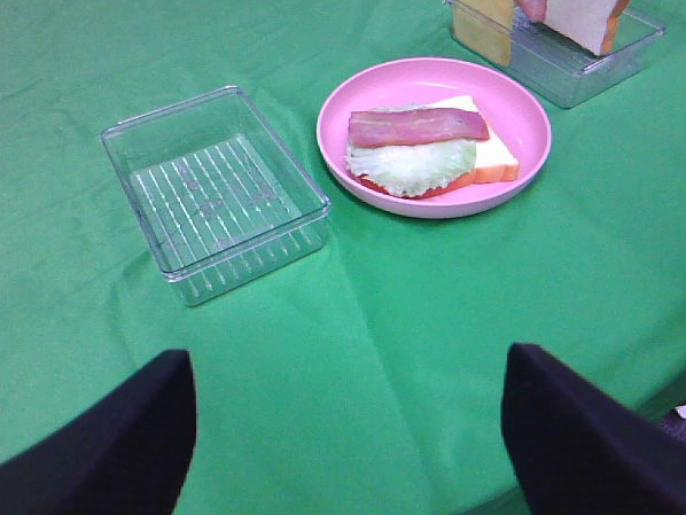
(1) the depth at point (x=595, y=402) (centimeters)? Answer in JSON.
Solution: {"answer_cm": 9.3}
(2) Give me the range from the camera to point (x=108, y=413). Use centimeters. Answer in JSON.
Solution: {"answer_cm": 9.1}
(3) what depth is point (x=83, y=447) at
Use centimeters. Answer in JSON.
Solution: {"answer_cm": 8.1}
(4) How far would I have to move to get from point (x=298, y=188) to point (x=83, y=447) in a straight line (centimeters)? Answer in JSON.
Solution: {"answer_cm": 40.2}
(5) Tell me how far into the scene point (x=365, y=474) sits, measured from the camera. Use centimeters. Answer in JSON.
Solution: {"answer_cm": 35.1}
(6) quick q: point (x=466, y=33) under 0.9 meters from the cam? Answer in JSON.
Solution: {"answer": true}
